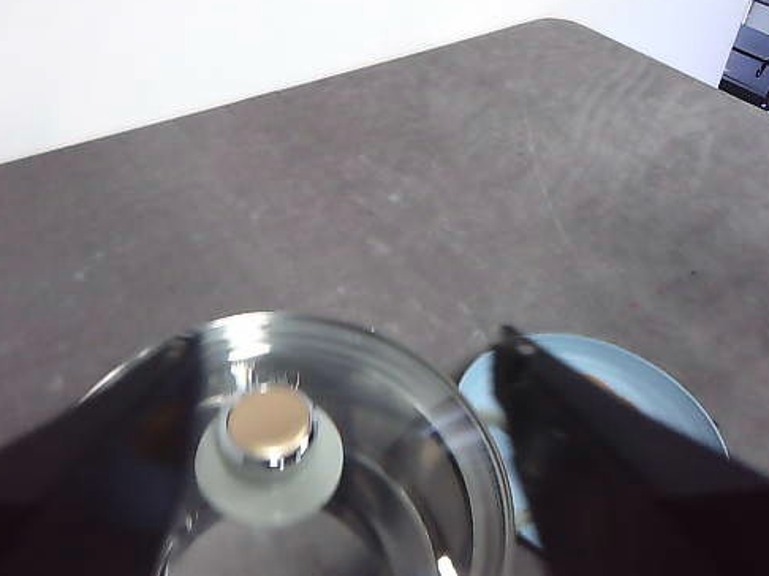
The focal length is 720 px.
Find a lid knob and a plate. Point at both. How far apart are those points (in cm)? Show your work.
Lid knob: at (269, 435), depth ≈ 31.8 cm
Plate: at (630, 378), depth ≈ 58.3 cm
Gap in the image plane ≈ 26.5 cm
Depth gap = 58.3 − 31.8 = 26.5 cm
Total distance = √(gap in the image plane² + depth gap²) = √(26.5² + 26.5²) = 37.5 cm
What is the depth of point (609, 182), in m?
0.832
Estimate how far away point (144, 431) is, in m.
0.099
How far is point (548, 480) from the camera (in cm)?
10.4
